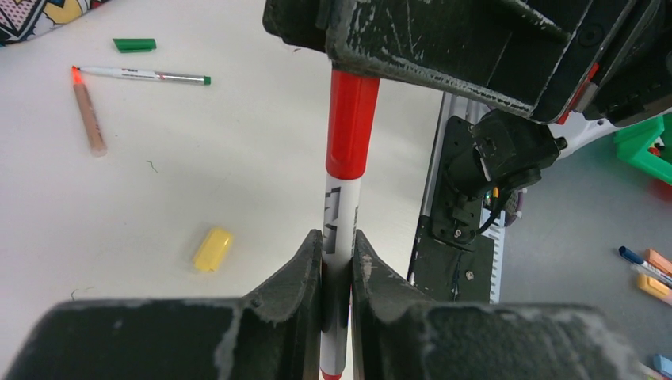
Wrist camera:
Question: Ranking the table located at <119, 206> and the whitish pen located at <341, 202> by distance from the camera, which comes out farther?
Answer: the table

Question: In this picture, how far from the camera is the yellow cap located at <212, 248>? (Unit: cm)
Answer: approximately 33 cm

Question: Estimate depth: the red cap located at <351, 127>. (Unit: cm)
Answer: approximately 8 cm

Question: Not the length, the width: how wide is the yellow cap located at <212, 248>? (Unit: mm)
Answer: approximately 26 mm

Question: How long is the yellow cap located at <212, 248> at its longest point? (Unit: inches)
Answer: approximately 2 in

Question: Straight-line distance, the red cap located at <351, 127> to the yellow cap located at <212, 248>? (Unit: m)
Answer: approximately 0.29 m

